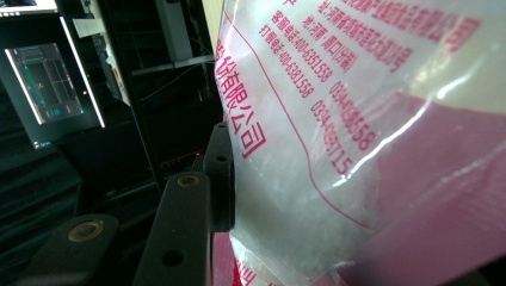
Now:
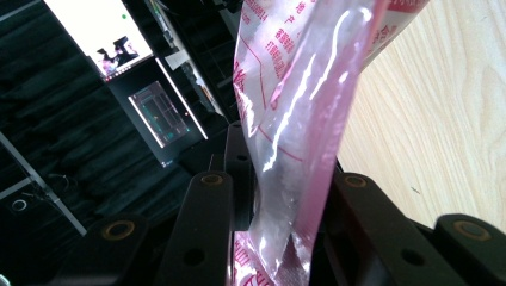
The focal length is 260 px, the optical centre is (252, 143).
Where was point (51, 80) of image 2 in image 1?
out of view
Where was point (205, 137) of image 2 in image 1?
[102, 125]
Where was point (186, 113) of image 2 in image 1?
[85, 92]
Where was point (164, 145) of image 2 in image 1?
[43, 122]
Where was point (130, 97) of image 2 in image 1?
[8, 50]
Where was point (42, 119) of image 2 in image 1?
out of view
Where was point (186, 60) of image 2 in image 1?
[101, 32]
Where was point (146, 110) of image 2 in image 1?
[28, 73]
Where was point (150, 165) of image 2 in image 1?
[17, 142]
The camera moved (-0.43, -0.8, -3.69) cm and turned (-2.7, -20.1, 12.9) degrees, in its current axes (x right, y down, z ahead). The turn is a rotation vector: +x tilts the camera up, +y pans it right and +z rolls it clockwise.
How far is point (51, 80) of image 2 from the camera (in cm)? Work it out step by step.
Match in image 1: out of view, so can't triangulate
Estimated depth ≈ 197.6 cm
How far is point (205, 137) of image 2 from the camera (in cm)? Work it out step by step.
Match in image 1: (102, 125)
Lens distortion: small
With the camera's turn undone = (102, 125) rotated by (2.7, 20.1, -12.9) degrees = (204, 136)
Parallax in x = 204 − 205 = -1 px, too small to triangulate
Estimated depth ≈ 186.8 cm
